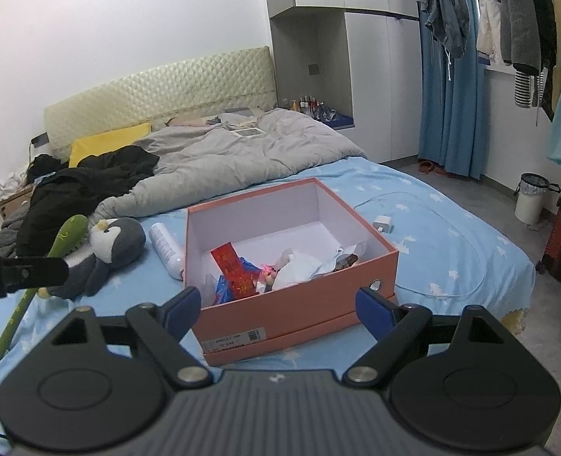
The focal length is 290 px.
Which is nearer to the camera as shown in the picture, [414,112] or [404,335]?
[404,335]

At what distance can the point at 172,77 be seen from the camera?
174.7cm

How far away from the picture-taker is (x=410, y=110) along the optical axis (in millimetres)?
2048

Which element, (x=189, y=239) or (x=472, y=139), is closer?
(x=189, y=239)

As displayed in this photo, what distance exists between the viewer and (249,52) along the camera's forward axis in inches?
72.28

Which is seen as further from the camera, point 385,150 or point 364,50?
point 385,150

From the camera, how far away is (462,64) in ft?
4.888

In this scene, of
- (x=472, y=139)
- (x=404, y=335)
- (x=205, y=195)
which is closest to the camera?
(x=404, y=335)

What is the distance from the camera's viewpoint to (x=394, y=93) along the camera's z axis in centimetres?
192.1

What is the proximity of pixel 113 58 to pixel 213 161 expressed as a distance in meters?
1.573

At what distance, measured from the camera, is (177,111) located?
6.098 feet

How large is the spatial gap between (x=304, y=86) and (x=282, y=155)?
138.9 cm

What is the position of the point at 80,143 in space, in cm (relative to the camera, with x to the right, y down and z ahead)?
(-140.3, -58.6, 162.3)

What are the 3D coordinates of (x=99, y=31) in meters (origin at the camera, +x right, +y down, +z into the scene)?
(-1.320, -1.427, 1.428)

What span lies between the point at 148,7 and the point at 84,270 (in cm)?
200.0

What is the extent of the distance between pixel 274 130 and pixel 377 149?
46.42 inches

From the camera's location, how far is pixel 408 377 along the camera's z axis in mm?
53

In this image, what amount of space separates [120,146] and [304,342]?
1.790 m

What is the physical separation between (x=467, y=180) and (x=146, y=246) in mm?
2302

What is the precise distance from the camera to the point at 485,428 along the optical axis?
0.033 m

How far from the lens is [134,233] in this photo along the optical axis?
62.7 centimetres

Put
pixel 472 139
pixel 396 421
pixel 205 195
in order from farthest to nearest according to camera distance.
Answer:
pixel 472 139 > pixel 205 195 > pixel 396 421

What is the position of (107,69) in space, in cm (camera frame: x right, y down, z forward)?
(-126.0, -114.7, 160.0)
